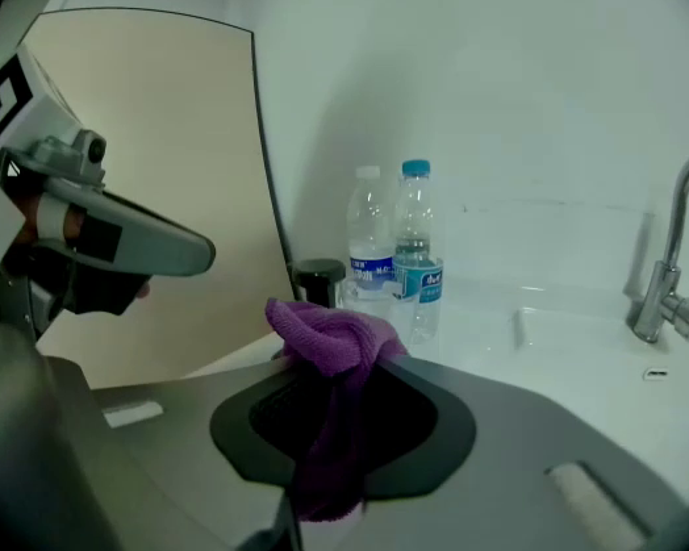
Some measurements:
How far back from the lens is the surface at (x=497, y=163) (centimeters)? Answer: 22.7 cm
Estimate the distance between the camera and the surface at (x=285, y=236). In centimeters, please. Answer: 61.8 cm
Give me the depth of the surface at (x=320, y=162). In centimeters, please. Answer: 44.3 cm
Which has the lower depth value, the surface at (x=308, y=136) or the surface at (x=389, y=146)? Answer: the surface at (x=389, y=146)
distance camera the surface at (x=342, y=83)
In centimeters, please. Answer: 33.1 cm
